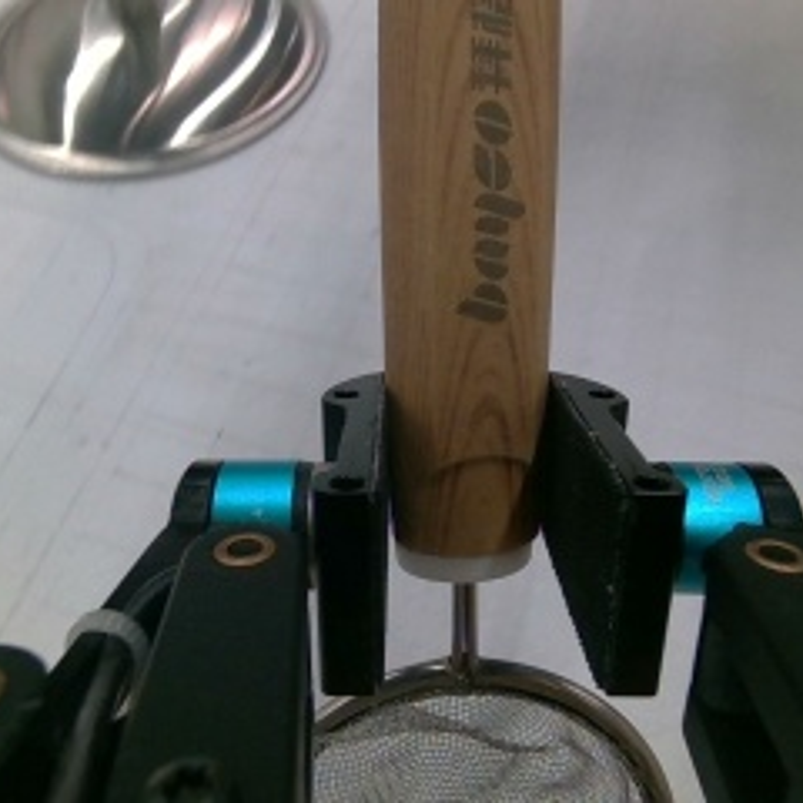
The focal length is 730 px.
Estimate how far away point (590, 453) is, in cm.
8.6
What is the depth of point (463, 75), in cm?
8.7
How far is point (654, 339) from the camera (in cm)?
22.7
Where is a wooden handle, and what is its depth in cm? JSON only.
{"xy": [470, 51], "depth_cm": 8.6}
